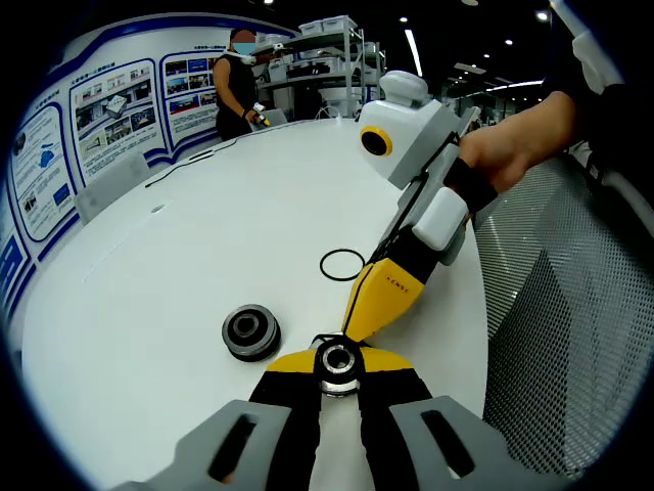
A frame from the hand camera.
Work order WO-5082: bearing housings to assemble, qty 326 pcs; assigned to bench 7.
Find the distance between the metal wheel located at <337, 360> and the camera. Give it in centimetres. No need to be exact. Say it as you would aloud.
Twelve centimetres
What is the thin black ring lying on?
The white tabletop
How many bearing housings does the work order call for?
The work order calls for 326 pcs.
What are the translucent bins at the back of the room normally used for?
Storing and organizing items
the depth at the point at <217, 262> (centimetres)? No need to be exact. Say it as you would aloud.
Twenty-two centimetres
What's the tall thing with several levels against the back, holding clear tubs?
A storage shelf rack
